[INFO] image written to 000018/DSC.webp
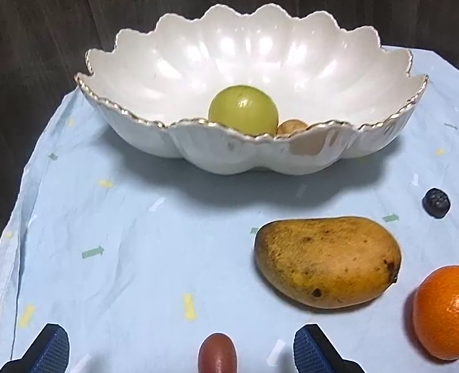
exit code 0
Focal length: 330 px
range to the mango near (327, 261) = 139 mm
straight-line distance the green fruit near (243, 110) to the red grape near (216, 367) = 150 mm
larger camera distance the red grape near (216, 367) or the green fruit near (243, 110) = The green fruit
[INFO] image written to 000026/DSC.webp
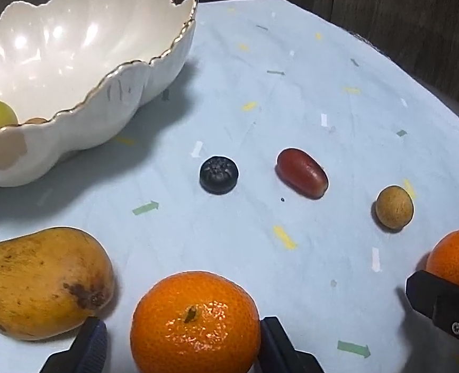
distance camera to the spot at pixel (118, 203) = 168 mm
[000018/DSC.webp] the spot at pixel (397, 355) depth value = 130 mm
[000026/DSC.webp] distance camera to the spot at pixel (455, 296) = 99 mm
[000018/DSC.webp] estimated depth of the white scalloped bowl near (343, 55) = 314 mm
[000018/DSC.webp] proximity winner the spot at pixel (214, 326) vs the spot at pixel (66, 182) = The spot at pixel (214, 326)
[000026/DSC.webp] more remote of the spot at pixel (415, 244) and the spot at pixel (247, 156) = The spot at pixel (247, 156)
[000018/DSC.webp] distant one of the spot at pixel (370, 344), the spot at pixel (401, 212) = The spot at pixel (401, 212)
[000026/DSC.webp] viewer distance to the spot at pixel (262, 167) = 190 mm
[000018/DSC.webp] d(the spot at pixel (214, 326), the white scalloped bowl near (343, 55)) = 297 mm
